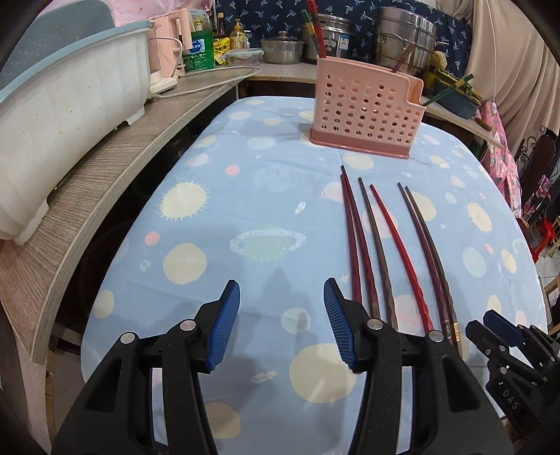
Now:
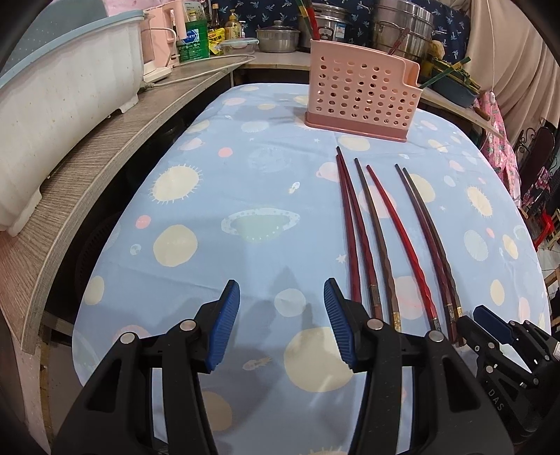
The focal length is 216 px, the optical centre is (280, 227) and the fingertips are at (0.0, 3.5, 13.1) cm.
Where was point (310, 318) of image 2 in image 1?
[315, 334]
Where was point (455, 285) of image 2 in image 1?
[453, 302]
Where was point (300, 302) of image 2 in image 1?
[305, 320]
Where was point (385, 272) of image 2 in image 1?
[386, 291]
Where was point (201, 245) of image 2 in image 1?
[210, 264]
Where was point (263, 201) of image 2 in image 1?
[270, 221]
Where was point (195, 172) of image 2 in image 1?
[203, 189]
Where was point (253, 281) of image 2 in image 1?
[260, 300]
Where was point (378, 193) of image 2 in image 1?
[380, 212]
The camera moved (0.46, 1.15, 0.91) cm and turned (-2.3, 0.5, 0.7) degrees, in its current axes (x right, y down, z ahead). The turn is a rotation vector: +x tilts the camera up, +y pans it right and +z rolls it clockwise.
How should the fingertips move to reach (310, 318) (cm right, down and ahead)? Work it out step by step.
Same point in image 1: (315, 334)
Lens distortion: too large to triangulate
Estimated depth ≈ 15.4 cm
Right of the camera ≈ 2.3 cm
Down from the camera ≈ 7.0 cm
Offset = (right, down, depth) - fingertips = (2.3, 7.0, 15.4) - (0.0, 3.5, 13.1) = (2.3, 3.5, 2.3) cm
Between the fingers? no
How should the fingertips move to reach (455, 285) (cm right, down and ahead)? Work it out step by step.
Same point in image 1: (453, 302)
Lens distortion: too large to triangulate
Estimated depth ≈ 16.2 cm
Right of the camera ≈ 18.1 cm
Down from the camera ≈ 6.0 cm
Offset = (right, down, depth) - fingertips = (18.1, 6.0, 16.2) - (0.0, 3.5, 13.1) = (18.1, 2.5, 3.1) cm
Between the fingers? no
